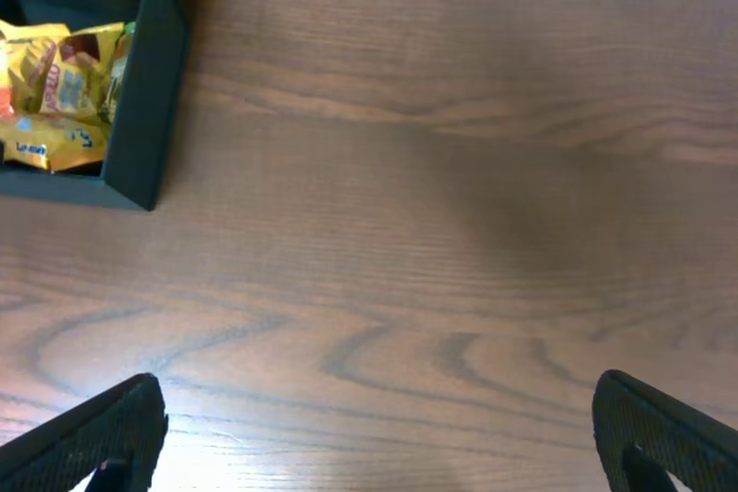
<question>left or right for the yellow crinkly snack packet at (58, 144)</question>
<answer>The answer is left.</answer>
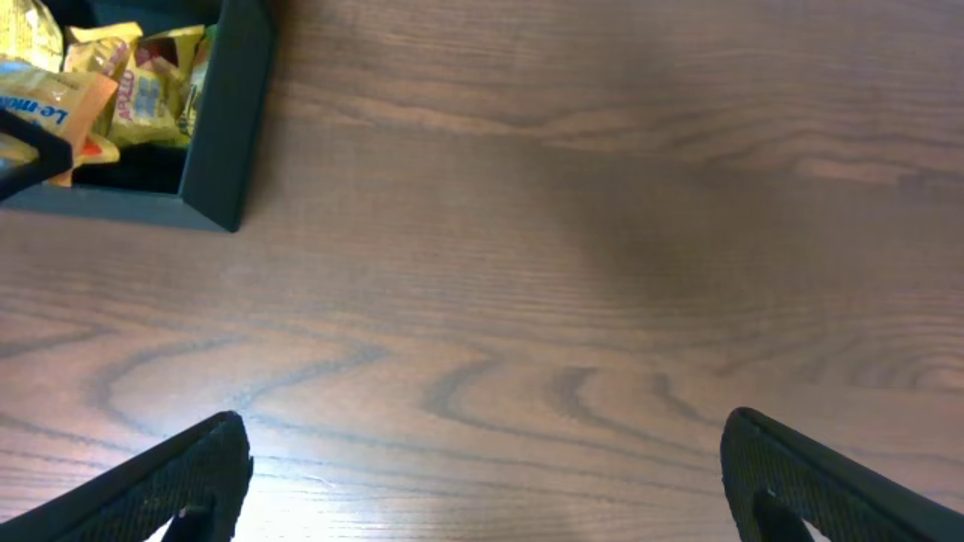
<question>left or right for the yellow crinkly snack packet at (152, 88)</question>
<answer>The answer is left.</answer>
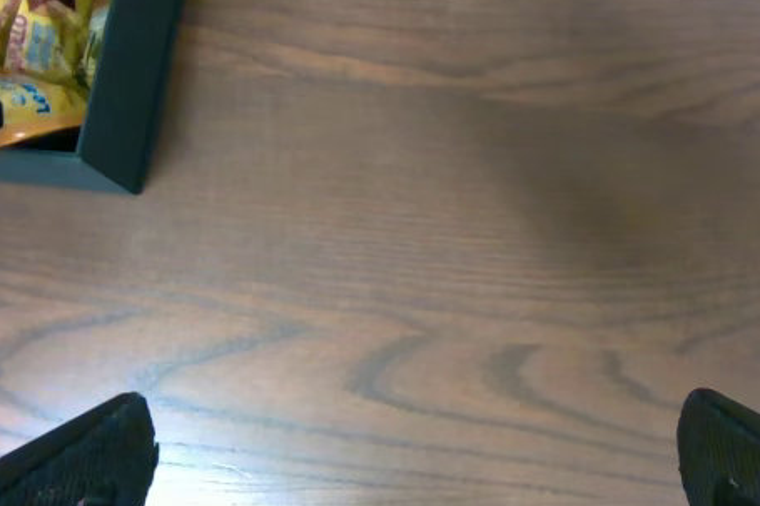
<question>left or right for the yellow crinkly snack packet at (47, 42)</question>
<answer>The answer is left.</answer>
